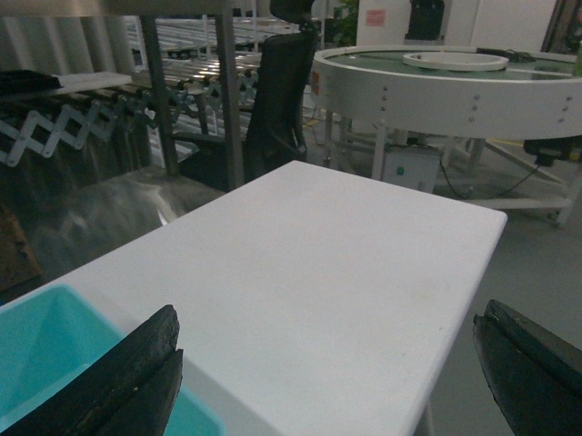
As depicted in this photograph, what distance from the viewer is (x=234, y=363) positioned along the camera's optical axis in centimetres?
39.1

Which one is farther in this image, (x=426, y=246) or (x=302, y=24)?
(x=302, y=24)

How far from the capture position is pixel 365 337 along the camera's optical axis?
0.428m

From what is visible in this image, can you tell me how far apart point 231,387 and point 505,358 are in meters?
0.328

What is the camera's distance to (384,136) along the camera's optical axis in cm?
175.5

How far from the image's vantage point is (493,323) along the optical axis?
3.82 inches

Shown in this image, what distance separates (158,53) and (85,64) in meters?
0.943

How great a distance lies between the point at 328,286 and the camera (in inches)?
20.07

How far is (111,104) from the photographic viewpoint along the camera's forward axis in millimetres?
1485

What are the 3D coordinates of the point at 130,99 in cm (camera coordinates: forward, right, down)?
(153.6, -70.8, -53.6)

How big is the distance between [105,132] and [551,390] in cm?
169.3

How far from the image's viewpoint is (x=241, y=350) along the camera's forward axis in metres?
0.408

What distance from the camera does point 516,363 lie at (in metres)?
0.085

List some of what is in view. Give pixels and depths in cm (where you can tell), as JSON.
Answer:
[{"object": "shelf", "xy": [232, 109], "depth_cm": 113.9}, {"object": "box", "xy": [55, 364]}]

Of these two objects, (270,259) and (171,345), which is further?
(270,259)

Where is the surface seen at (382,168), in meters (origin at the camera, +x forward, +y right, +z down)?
(1.835, 0.412, -0.292)

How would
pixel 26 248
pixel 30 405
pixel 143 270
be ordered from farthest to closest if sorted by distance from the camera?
pixel 26 248
pixel 143 270
pixel 30 405

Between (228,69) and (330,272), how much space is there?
0.798m
